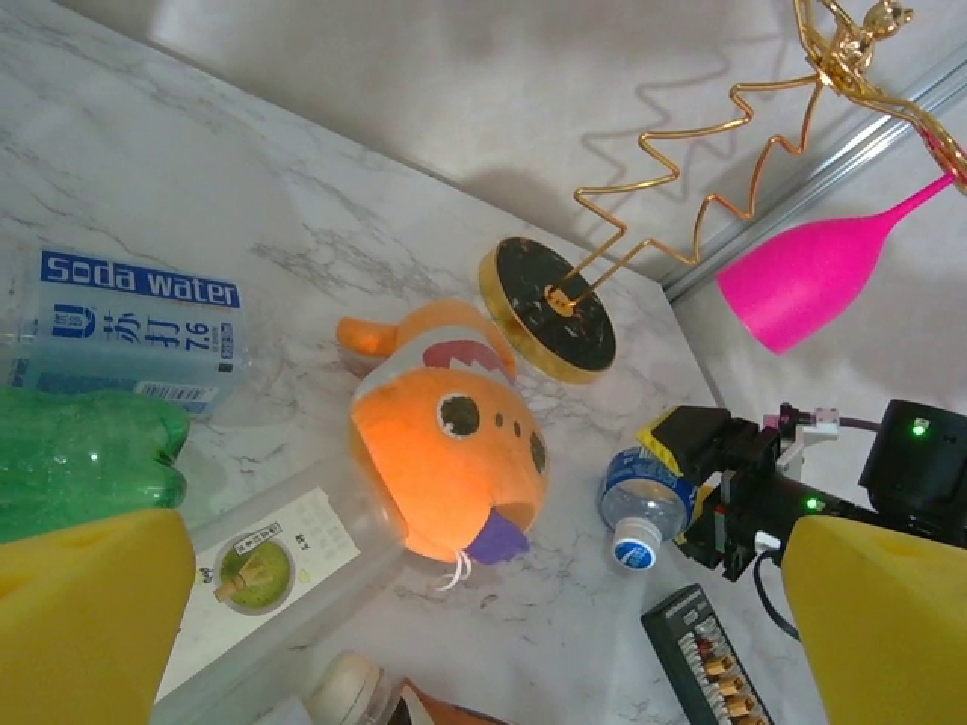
The distance separating the green bottle at pixel (76, 453) from the fingertips is 6.8 inches.
